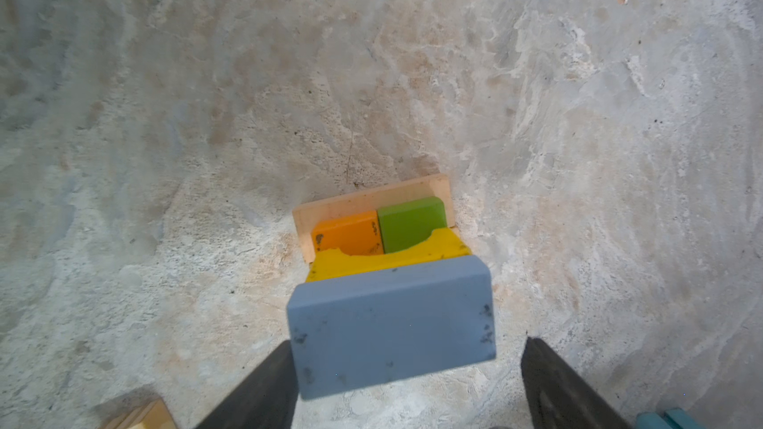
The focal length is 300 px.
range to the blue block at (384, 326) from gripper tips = 1.5 centimeters
